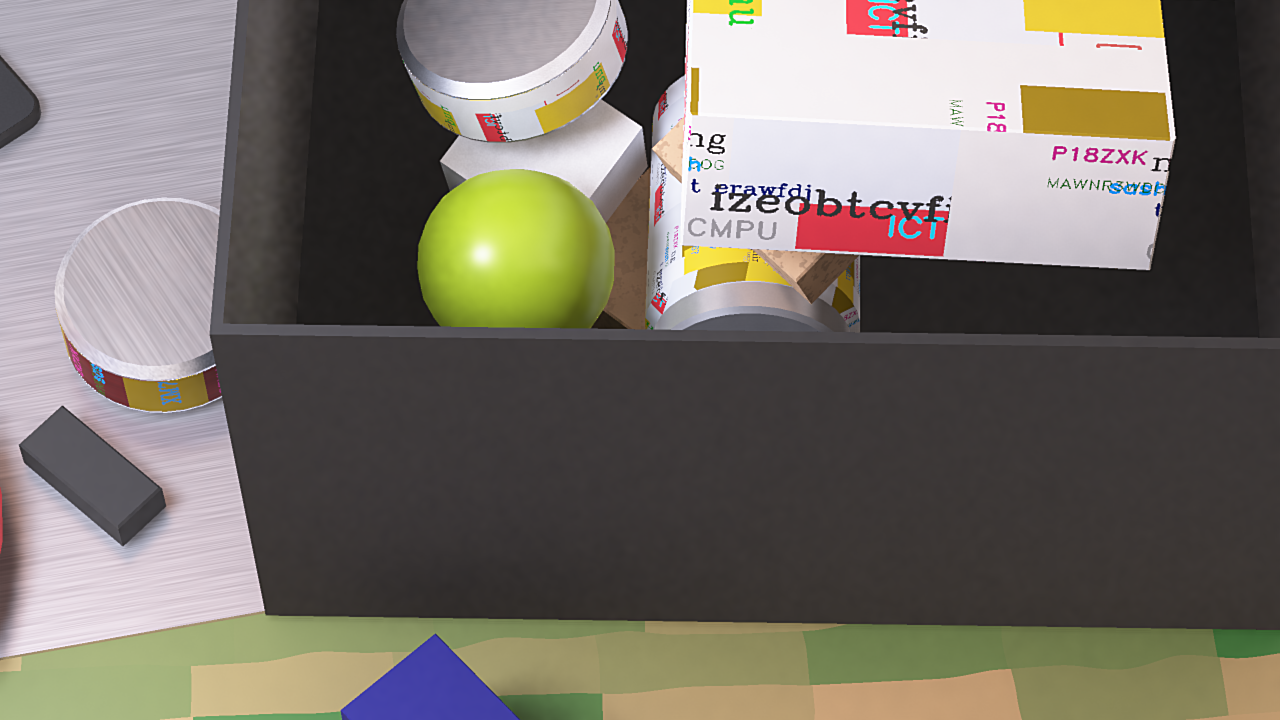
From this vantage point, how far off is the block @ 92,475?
1.5 m from the camera.
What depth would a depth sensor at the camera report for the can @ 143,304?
Maybe 1.5 m.
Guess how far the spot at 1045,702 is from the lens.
Somewhere near 1.5 m.
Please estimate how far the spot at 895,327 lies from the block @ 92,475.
approx 0.3 m
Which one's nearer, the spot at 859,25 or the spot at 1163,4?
The spot at 859,25, by the look of it.
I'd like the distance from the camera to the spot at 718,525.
The spot at 718,525 sits about 1.4 m away.
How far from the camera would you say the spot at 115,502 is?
1.5 m.
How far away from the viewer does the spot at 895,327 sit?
About 1.5 m from the camera.
